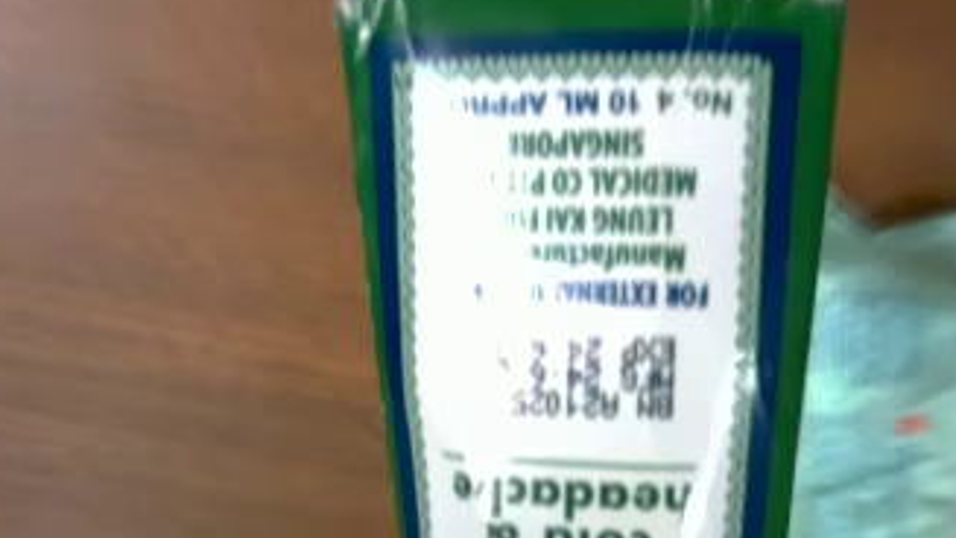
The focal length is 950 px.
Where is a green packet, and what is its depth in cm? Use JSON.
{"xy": [597, 109], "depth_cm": 5.6}
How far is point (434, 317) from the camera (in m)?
0.060
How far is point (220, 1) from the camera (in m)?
0.200
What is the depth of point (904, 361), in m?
0.204
